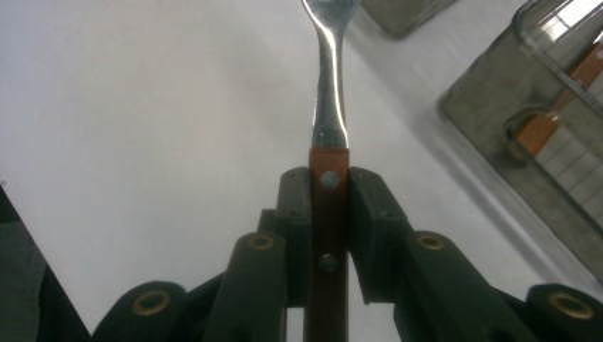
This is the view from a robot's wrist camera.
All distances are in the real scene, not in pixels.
The vector from pixel 98,319 to pixel 369,127 has a length of 19.2cm.
The depth of pixel 545,220 is 17.6cm.
Seen from the camera, pixel 511,211 lies at a depth of 18.3cm.
Depth-wise, of pixel 98,319 and pixel 435,29, the nearer is pixel 98,319.
The scene depth at pixel 81,94 is 19.7cm.
Pixel 536,224 is at a depth of 18.1cm.
